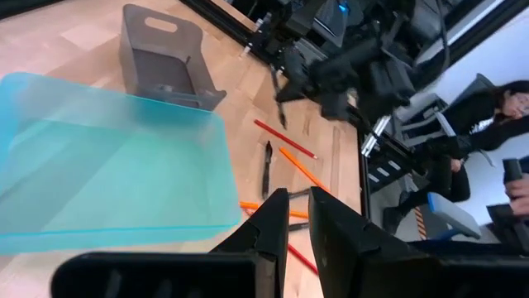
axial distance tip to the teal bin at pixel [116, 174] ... 22.6 cm
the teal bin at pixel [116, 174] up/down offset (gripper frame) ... Down 9.4 cm
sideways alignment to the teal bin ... Left 21.1 cm
